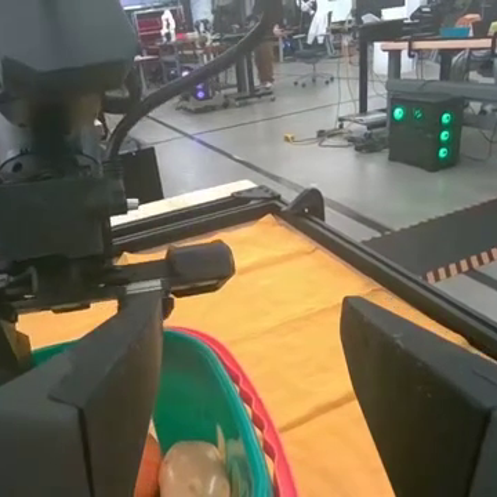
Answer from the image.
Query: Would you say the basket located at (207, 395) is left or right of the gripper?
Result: left
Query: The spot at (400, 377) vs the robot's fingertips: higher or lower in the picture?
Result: lower
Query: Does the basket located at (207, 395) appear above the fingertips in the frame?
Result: no
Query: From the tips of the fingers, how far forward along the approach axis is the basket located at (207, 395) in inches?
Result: 5.2 inches
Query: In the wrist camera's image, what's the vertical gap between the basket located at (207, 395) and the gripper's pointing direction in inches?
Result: down by 5.0 inches
